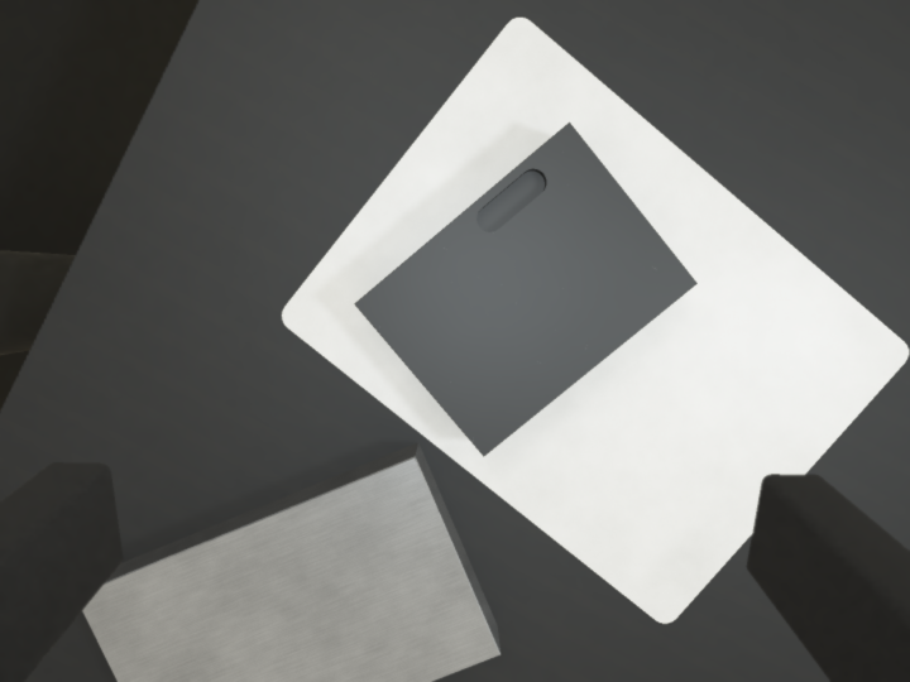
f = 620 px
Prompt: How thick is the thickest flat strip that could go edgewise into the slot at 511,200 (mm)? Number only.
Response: 16

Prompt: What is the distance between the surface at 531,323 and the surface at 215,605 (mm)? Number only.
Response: 269

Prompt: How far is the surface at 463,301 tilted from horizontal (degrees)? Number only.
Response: 0

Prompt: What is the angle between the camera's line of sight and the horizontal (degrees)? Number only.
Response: 84

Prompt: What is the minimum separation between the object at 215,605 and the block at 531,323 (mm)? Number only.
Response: 34

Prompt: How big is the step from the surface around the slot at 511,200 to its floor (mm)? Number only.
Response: 8

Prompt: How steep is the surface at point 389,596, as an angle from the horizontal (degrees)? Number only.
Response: 0

